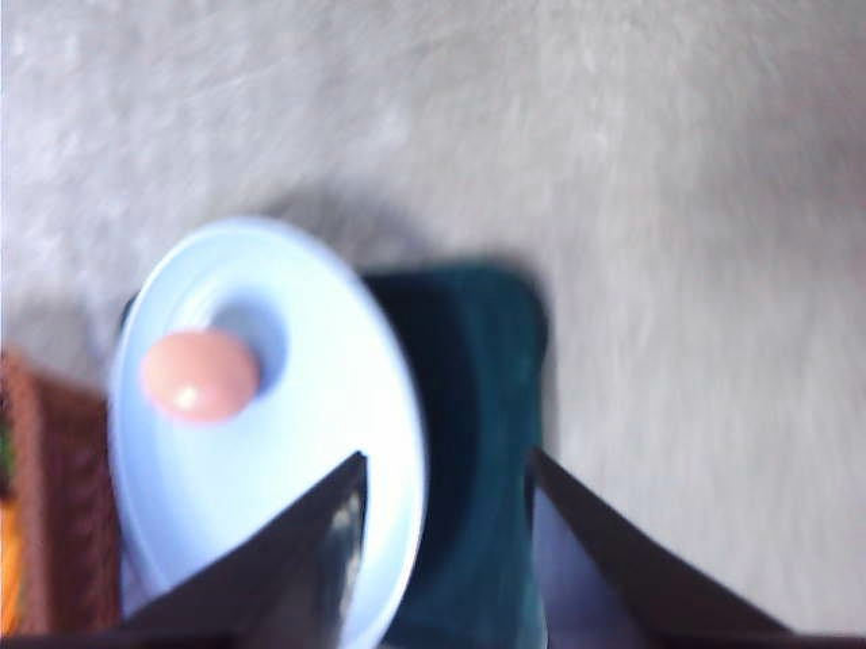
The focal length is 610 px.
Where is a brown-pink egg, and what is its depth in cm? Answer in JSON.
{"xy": [199, 375], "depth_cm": 26.4}
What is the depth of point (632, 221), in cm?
19.8
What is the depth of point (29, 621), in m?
0.31
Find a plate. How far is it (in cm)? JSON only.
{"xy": [196, 487], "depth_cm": 31.9}
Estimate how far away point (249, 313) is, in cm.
28.6
